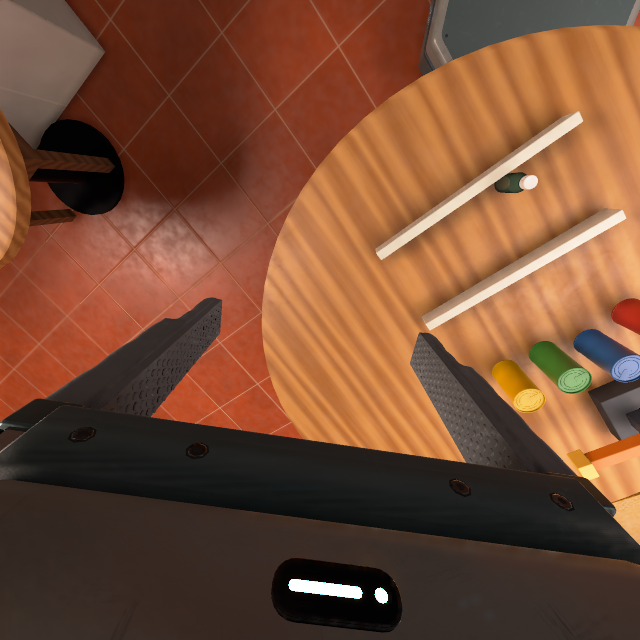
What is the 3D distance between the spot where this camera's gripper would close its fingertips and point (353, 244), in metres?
0.52

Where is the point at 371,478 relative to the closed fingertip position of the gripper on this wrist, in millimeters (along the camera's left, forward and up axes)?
(-12, -140, -26)

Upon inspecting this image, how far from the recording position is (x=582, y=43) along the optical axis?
524mm

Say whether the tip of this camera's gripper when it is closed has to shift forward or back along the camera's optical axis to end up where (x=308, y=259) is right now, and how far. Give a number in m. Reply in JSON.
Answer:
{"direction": "forward", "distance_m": 0.510}

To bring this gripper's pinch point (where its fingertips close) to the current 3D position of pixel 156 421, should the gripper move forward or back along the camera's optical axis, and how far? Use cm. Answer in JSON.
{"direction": "back", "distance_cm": 13.5}

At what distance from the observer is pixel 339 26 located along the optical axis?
1.16 metres

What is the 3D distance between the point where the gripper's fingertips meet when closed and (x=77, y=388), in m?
0.14

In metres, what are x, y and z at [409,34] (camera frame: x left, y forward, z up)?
(-0.326, 1.143, 1.039)

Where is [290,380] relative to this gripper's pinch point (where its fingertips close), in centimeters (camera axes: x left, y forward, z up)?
(7.9, 64.4, -15.6)

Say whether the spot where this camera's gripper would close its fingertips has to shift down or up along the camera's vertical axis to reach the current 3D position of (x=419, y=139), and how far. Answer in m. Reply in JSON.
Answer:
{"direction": "up", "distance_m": 0.355}

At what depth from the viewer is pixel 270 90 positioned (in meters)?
1.26

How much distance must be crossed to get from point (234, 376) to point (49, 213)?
116.7cm

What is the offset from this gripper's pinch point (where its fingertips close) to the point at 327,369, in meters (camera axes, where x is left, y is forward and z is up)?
(-0.020, 0.616, -0.122)

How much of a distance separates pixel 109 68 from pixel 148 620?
1.86 metres

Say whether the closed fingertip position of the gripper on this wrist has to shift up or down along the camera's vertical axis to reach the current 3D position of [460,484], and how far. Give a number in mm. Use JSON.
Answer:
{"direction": "down", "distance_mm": 29}

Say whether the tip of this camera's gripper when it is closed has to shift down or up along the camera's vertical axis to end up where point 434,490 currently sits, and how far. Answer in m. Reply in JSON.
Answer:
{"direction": "down", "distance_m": 0.029}

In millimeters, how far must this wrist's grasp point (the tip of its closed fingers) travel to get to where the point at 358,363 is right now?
615

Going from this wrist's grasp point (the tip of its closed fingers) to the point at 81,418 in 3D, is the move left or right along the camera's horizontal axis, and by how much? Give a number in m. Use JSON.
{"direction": "left", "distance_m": 0.053}

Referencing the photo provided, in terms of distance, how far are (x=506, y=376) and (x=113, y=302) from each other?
6.143ft

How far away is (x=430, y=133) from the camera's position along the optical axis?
597 mm
